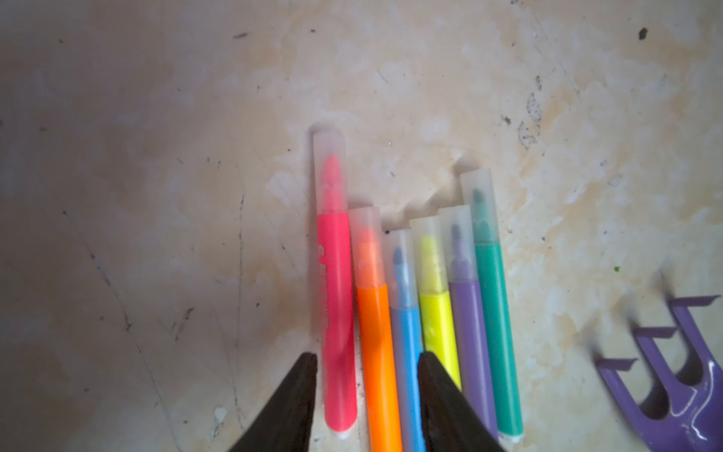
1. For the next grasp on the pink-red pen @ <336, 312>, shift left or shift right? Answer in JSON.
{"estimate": "left"}
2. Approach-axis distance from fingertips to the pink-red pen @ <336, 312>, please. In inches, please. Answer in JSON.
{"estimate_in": 1.0}
